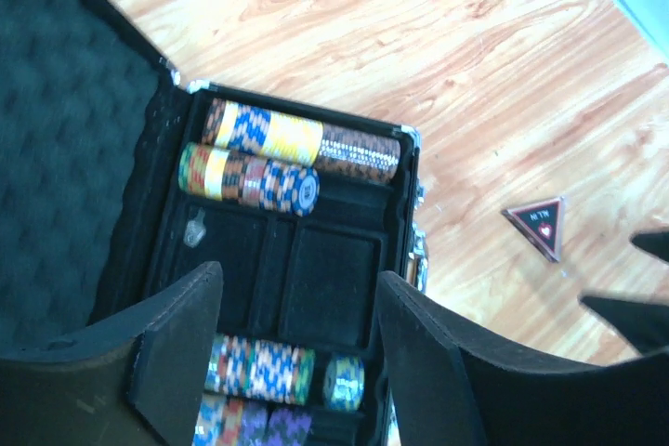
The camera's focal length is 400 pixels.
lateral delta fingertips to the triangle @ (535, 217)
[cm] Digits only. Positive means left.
-22.7
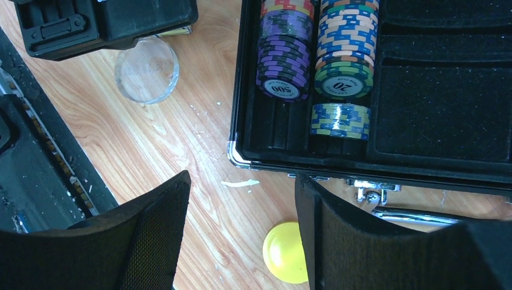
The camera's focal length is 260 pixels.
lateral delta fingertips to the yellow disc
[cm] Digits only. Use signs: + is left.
-3.1
